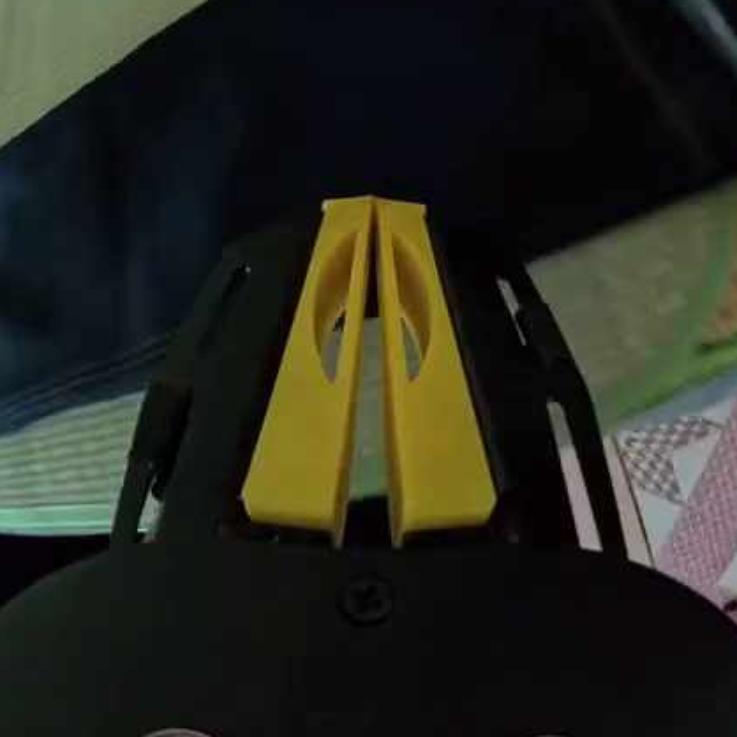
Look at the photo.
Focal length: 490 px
the jeans seen at column 342, row 62 camera depth - 10 inches
extra camera distance the surface at column 342, row 103 compared to the surface at column 492, row 623 - 8 inches
camera proximity the surface at column 429, row 596 vs the surface at column 205, row 166 - The surface at column 429, row 596
range to the surface at column 97, row 159 - 12 inches
